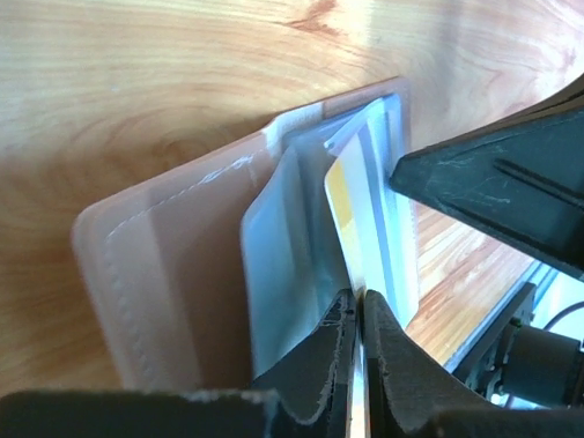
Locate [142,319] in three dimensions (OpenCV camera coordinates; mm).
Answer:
(-34, 23, 120)

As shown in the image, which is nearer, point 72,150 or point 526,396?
point 72,150

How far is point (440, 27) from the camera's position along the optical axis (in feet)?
0.72

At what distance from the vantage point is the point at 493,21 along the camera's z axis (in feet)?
0.89

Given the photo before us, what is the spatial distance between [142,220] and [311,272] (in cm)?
5.8

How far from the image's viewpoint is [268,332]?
5.38 inches

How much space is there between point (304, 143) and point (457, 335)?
0.23 metres

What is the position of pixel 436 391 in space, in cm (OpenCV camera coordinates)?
(2.2, 2.6, 7.3)

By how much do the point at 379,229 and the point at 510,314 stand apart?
28.3 cm

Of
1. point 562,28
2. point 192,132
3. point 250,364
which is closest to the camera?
point 192,132

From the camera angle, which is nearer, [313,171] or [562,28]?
[313,171]

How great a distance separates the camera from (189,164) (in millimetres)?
127

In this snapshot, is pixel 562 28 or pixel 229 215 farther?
pixel 562 28

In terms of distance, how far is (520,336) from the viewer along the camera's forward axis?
1.275ft

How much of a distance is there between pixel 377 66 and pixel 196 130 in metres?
0.09

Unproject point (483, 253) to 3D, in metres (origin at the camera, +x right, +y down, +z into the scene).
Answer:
(0.138, 0.025, 0.345)

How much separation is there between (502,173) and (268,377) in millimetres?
120

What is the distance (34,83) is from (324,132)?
84 mm

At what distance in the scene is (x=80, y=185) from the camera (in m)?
0.11

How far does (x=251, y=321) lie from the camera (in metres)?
0.13

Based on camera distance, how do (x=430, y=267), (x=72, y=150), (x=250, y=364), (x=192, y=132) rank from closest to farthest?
(x=72, y=150)
(x=192, y=132)
(x=250, y=364)
(x=430, y=267)

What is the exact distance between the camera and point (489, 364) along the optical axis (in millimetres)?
378

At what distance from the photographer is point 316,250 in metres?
0.16
